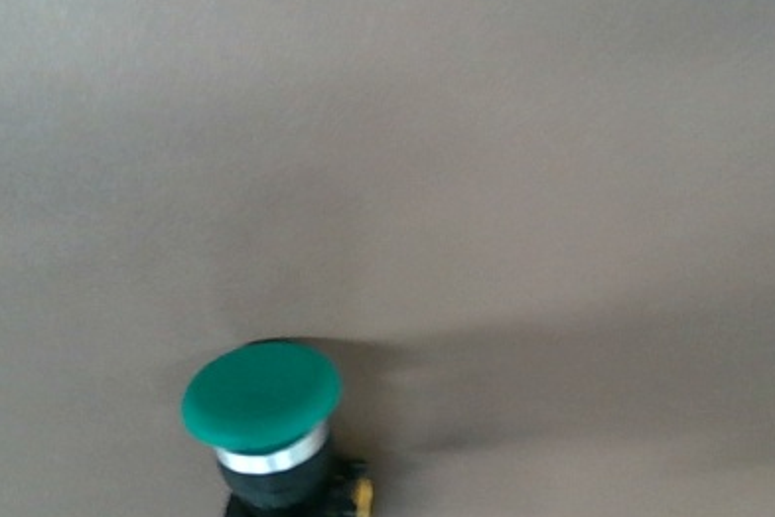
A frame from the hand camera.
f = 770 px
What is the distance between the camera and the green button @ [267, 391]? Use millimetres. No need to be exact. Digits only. 184
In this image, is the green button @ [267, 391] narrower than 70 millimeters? Yep.
